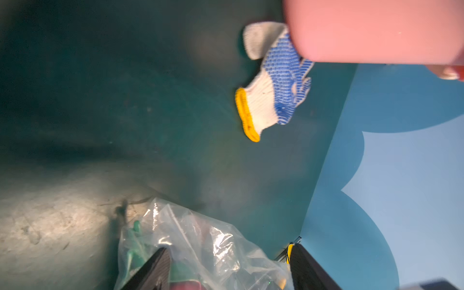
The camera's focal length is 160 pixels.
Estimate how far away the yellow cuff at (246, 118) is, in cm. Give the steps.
Actual span ≈ 7.1 cm
Opposite edges: (237, 89), (254, 141)
Span in pixels = √((254 - 237)² + (141 - 89)²) = 55 px
Distance from the camera = focal length · actual span / span in pixels = 160 · 7.1 / 55 = 20.7 cm
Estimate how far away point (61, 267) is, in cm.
11.4
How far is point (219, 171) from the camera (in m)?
0.203
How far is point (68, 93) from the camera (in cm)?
9.2
